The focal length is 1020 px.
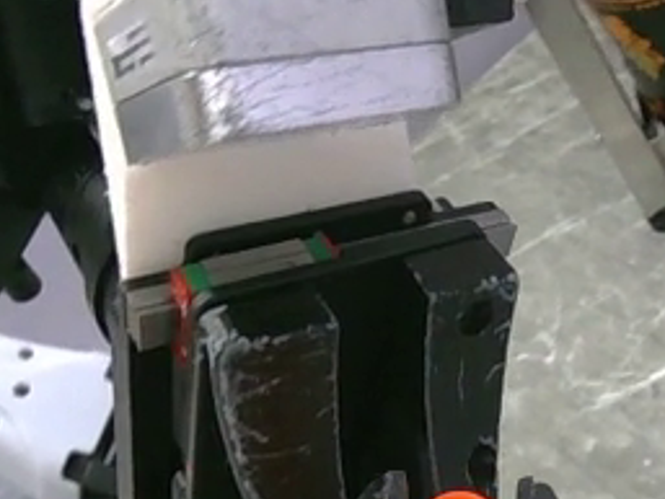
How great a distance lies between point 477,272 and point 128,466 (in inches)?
3.33

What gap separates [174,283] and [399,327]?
0.04 meters

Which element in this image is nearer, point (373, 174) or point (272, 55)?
point (272, 55)

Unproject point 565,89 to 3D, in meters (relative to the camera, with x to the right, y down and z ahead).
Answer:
(0.152, -0.105, 0.668)

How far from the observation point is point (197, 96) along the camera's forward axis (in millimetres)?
135

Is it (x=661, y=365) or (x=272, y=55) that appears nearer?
(x=272, y=55)

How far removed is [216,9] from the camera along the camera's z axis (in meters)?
0.14

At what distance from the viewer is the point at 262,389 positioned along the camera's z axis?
17.1cm

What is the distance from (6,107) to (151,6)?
0.10 meters

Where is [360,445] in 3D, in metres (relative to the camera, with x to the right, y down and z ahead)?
(0.006, 0.038, 0.198)

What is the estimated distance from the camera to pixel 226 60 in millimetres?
135

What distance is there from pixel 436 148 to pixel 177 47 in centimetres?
59.1

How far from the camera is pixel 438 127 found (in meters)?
0.73

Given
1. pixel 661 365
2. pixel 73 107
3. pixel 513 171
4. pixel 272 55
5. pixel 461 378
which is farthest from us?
pixel 513 171

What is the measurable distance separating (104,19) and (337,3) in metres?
0.03

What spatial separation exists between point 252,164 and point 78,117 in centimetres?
6.2

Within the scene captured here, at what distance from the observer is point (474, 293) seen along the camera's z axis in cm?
18.5

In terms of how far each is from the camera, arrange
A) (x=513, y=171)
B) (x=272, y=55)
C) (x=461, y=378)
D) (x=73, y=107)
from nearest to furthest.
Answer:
(x=272, y=55)
(x=461, y=378)
(x=73, y=107)
(x=513, y=171)

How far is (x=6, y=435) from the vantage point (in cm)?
43.7

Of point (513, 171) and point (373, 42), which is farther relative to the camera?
point (513, 171)

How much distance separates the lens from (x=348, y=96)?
0.461 feet

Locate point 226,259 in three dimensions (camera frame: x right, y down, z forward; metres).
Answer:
(-0.018, 0.002, 0.183)

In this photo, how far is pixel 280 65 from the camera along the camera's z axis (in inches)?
5.40
